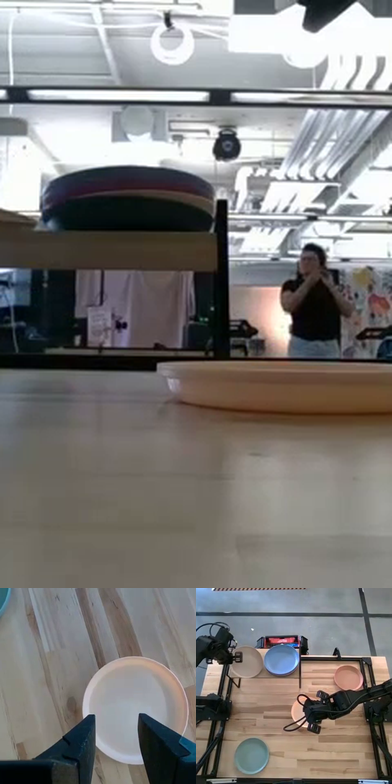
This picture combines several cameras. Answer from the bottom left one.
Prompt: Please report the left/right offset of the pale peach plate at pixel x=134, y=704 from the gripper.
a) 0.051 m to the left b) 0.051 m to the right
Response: b)

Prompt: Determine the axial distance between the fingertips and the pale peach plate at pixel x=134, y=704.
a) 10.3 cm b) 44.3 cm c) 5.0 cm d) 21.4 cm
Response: d)

